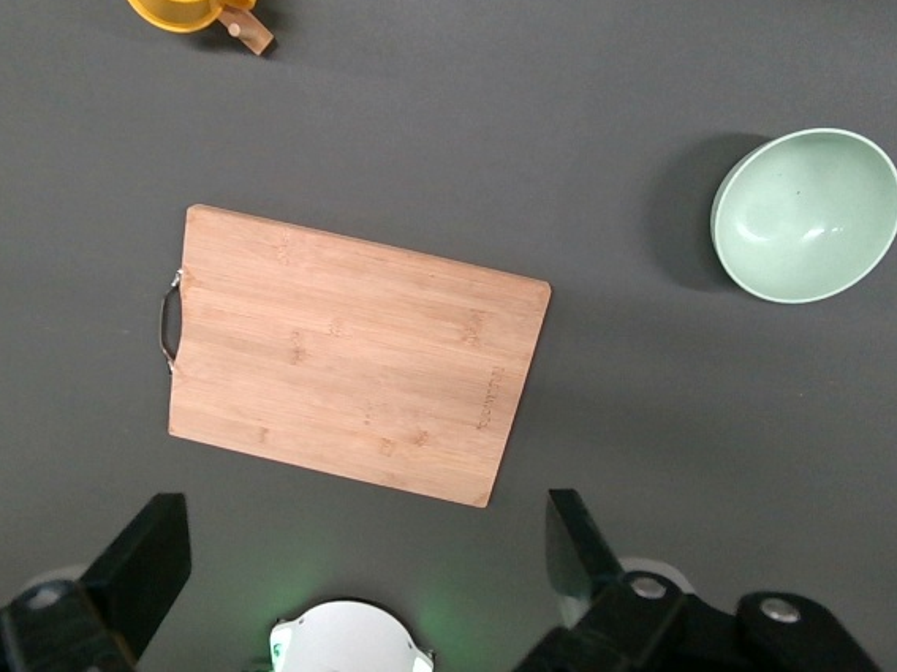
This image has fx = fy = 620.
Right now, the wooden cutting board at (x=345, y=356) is 16.3 in from the gripper tips.
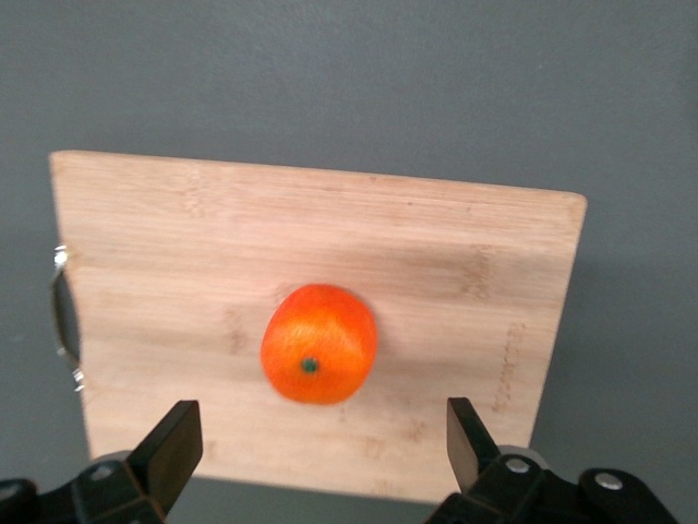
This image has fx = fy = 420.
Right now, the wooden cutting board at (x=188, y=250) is 6.5 in from the gripper tips.
